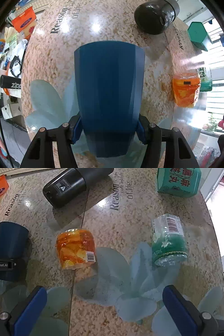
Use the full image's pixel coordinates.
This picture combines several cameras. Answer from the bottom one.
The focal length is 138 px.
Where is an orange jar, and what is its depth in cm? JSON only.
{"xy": [76, 248], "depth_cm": 20.5}
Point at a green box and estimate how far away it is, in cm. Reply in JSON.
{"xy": [178, 175], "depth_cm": 23.6}
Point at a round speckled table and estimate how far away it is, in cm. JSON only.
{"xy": [126, 218], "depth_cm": 28.8}
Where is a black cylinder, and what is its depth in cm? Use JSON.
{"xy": [77, 179], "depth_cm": 27.0}
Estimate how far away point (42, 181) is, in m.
0.367
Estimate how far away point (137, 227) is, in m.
0.279
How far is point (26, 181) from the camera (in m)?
0.381
